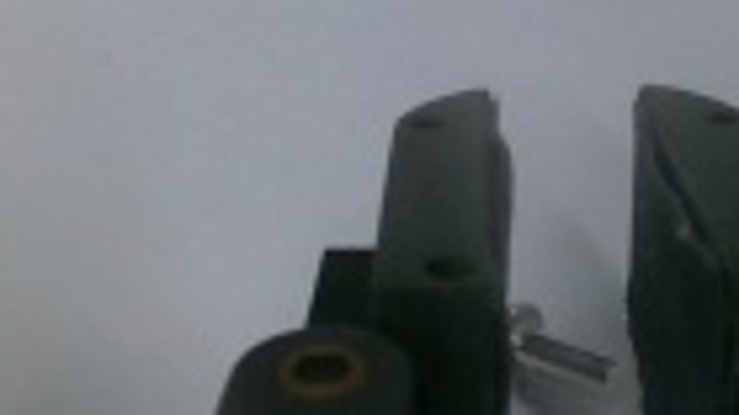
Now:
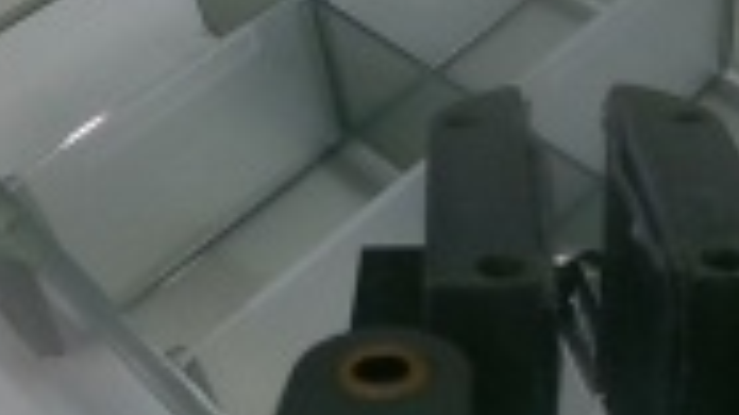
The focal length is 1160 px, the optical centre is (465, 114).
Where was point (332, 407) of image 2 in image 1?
on the gripper
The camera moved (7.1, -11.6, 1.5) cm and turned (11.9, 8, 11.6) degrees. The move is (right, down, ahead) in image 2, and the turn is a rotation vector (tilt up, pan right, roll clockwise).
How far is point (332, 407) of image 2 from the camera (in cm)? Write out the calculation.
In image 1: it moves with the camera, so can't triangulate
Depth by eye ≈ 6.7 cm
